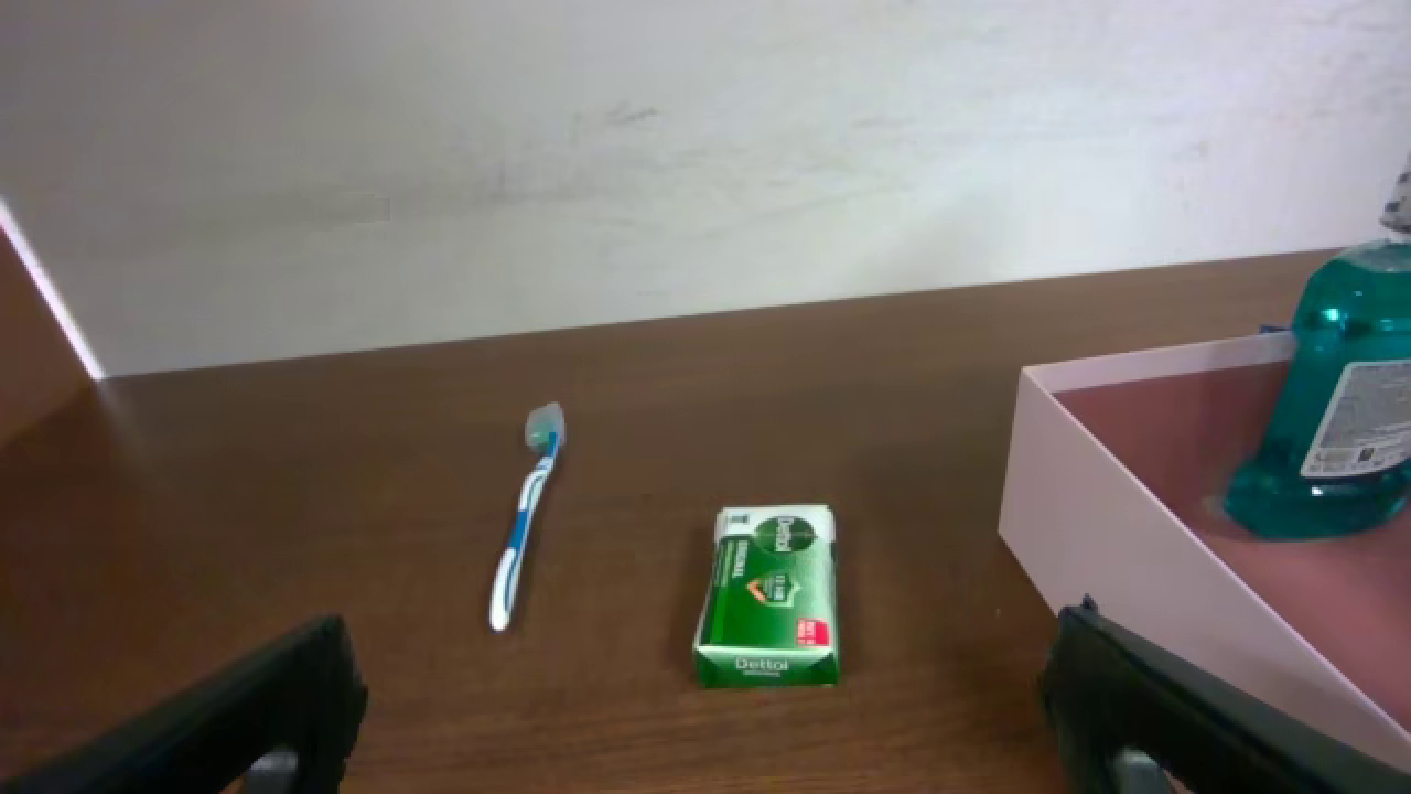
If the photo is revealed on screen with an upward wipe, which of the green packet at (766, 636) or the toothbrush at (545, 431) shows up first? the green packet
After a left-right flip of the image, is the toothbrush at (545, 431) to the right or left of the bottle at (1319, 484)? right
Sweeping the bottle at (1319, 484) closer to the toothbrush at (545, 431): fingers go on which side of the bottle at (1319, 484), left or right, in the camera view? right
